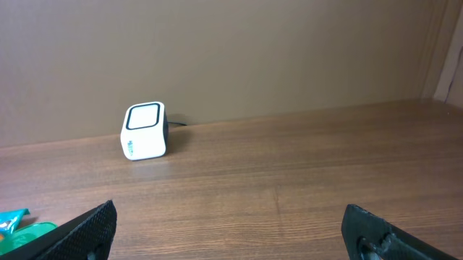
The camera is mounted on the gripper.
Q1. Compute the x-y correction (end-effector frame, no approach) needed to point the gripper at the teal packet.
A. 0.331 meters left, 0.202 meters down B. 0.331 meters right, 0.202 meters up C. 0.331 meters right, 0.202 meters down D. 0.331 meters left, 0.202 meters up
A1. A

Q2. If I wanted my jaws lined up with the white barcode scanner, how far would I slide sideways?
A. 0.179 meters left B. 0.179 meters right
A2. A

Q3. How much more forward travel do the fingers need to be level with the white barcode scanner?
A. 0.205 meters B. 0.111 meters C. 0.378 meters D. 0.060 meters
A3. C

